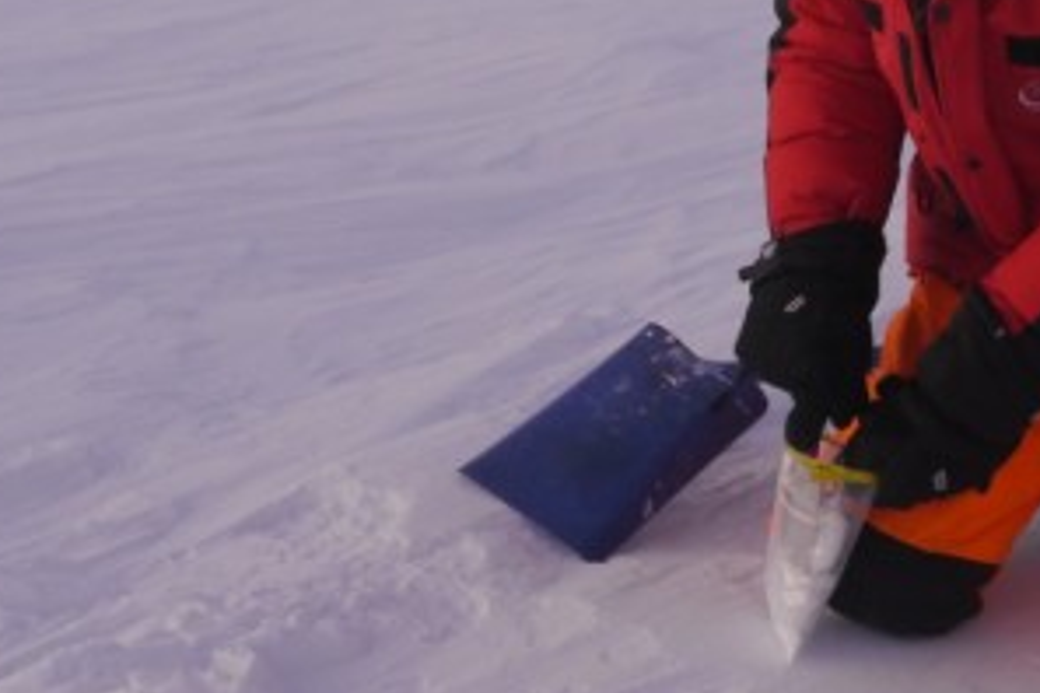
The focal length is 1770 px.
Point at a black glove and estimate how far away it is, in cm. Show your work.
Pixel: (954, 411)
Edges: (880, 484), (1034, 337)
Size in the image = √((1034 - 880)² + (484 - 337)²) = 213 px
Actual size ≈ 20.2 cm
Distance from the camera = focal length · actual size / size in the image = 1770 · 20.2 / 213 = 167.9 cm
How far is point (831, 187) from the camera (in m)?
1.83
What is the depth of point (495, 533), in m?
1.93
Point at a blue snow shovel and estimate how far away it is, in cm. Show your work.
Pixel: (621, 442)
Edges: (509, 505), (747, 372)
Size in the image = √((747 - 509)² + (505 - 372)²) = 273 px
Actual size ≈ 30.3 cm
Distance from the camera = focal length · actual size / size in the image = 1770 · 30.3 / 273 = 196.5 cm
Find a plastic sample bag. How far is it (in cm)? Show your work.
Pixel: (810, 540)
Edges: (786, 656), (831, 446)
Size in the image = √((831 - 786)² + (656 - 446)²) = 215 px
Actual size ≈ 21.0 cm
Distance from the camera = focal length · actual size / size in the image = 1770 · 21.0 / 215 = 172.9 cm
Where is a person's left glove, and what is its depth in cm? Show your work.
Pixel: (814, 323)
Edges: (800, 446), (828, 225)
Size in the image = √((828 - 800)² + (446 - 225)²) = 223 px
Actual size ≈ 22.3 cm
Distance from the camera = focal length · actual size / size in the image = 1770 · 22.3 / 223 = 177.0 cm
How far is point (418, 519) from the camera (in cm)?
194.1
